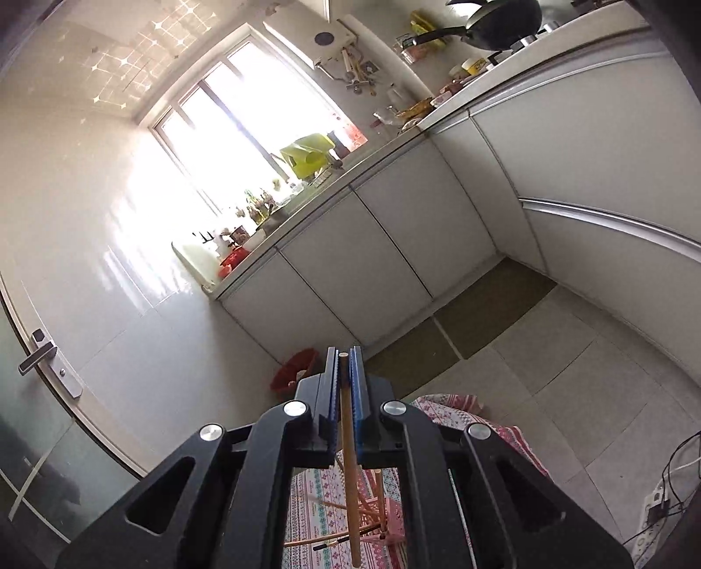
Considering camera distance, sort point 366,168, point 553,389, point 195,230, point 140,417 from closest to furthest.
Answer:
point 140,417 < point 553,389 < point 366,168 < point 195,230

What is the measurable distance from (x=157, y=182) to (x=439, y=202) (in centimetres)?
150.9

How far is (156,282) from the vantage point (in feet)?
2.848

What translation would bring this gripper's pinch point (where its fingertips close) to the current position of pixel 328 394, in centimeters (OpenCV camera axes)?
(-0.7, -0.2, -4.4)

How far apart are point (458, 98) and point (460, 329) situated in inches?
34.07

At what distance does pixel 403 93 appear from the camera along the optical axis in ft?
3.914

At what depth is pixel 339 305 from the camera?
1.193m

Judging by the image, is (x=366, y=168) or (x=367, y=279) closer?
(x=366, y=168)

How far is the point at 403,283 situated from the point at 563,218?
740 millimetres

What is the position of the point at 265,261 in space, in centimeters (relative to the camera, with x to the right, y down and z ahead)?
(-34.5, -11.8, 111.4)

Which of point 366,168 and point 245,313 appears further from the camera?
point 245,313

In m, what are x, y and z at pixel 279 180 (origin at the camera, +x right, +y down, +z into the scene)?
(-0.413, -0.675, 1.552)

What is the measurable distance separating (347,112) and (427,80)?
0.523 meters

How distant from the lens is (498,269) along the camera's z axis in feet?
3.763

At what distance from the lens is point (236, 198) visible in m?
1.576

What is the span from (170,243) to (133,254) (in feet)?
0.870

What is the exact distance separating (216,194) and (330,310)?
112.7 centimetres

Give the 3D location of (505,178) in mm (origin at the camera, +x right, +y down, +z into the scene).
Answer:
(485, -339, 670)

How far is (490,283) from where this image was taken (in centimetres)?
112.4

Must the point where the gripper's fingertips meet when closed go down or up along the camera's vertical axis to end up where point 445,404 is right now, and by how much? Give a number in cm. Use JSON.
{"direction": "down", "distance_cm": 23.3}

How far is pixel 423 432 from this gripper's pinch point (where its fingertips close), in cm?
6.8

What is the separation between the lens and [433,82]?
1.019 meters

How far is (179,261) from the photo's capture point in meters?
1.073

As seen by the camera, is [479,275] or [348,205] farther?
[479,275]

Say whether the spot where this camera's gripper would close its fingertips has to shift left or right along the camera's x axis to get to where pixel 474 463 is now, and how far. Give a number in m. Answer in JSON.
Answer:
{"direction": "right", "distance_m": 0.031}

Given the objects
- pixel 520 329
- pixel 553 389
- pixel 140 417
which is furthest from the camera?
pixel 520 329

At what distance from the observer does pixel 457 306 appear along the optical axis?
1179mm
